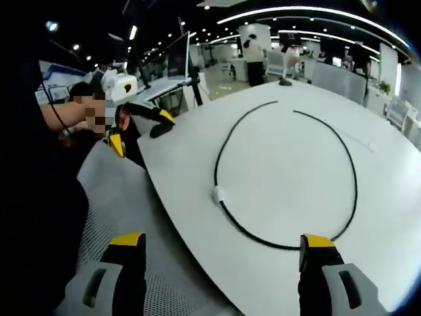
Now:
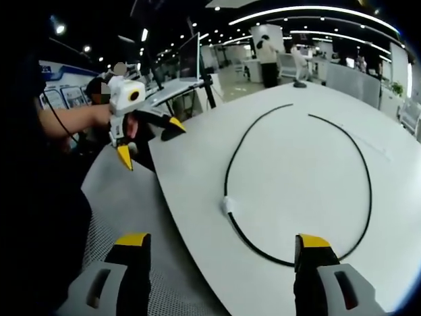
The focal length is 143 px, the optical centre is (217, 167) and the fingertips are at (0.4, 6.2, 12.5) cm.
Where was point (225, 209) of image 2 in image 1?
[216, 198]
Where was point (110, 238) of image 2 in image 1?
[106, 234]
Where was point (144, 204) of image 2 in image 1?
[137, 201]
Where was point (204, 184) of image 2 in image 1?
[194, 176]
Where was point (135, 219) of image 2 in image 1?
[129, 215]
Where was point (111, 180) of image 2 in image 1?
[104, 175]
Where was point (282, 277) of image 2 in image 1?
[275, 260]
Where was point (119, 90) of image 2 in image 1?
[113, 82]
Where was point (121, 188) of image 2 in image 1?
[114, 186]
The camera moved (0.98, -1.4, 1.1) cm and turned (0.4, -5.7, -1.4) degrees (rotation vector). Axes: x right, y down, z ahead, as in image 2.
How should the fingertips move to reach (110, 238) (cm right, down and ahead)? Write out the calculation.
Same point in image 1: (106, 234)
Lens distortion: noticeable, but triangulation still works here
With the camera's turn undone = (106, 234) rotated by (-0.4, 5.7, 1.4) degrees = (125, 228)
Shift in x = 125 − 110 = 15 px
Pixels from centre = 125 − 217 = -92 px
Depth = (focal length × move right − pixels from centre × move ahead) ÷ shift = (143 × 0.98 − (-92) × 1.1) ÷ 15 = (140.14 − (-101.2)) ÷ 15 = 241.34 ÷ 15 = 16.1 cm
Right of the camera ≈ -17.2 cm
Down from the camera ≈ 11.3 cm
Offset = (right, down, depth) − fingertips = (-17.2, 11.3, 16.1) − (0.4, 6.2, 12.5) = (-17.6, 5.1, 3.6) cm
Between the fingers? no
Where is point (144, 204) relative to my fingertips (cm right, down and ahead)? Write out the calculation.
Same point in image 1: (137, 201)
Lens distortion: too large to triangulate
Depth by eye ≈ 28.8 cm
Right of the camera ≈ -16.6 cm
Down from the camera ≈ 8.5 cm
Offset = (right, down, depth) − fingertips = (-16.6, 8.5, 28.8) − (0.4, 6.2, 12.5) = (-17.0, 2.3, 16.3) cm
Between the fingers? no
